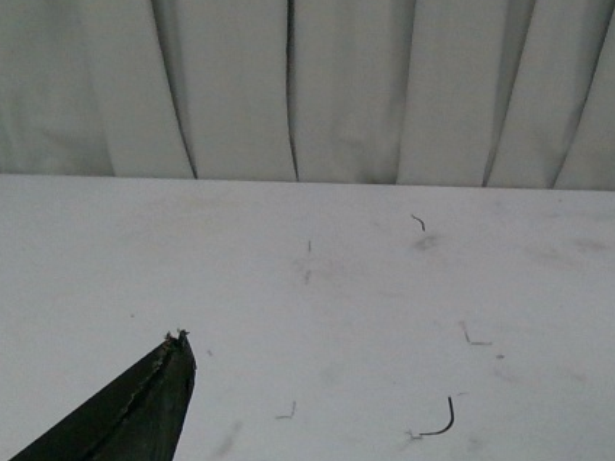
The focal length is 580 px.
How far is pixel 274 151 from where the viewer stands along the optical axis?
0.68 m

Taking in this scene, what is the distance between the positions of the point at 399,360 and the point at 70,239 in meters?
0.36

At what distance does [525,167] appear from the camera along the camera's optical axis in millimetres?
665

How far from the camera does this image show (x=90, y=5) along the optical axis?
0.58 metres

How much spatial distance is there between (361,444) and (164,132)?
0.43 m

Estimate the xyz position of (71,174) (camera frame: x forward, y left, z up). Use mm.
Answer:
(733, 284, 68)

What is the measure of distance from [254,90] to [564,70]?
0.33 metres

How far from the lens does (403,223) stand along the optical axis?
0.62m

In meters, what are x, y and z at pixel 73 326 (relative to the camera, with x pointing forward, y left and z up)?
(0.503, 0.193, -0.080)

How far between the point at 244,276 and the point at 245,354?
0.10 metres

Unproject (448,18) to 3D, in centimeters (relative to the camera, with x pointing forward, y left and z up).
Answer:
(55.3, -13.9, 20.9)

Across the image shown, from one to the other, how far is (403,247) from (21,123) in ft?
1.50

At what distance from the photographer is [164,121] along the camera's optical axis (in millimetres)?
663

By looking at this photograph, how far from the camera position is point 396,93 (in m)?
0.62

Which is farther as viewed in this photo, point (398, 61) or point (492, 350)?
point (398, 61)

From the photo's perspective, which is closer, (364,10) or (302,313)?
(302,313)

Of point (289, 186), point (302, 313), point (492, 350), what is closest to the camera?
point (492, 350)

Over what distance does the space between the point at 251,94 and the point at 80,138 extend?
21.8cm

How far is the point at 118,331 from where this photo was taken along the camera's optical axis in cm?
49.5

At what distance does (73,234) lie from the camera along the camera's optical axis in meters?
0.62

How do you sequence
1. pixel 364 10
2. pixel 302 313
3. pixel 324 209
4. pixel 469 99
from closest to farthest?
pixel 302 313 < pixel 364 10 < pixel 469 99 < pixel 324 209

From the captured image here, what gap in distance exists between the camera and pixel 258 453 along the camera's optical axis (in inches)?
15.21

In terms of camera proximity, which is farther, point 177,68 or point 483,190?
point 483,190
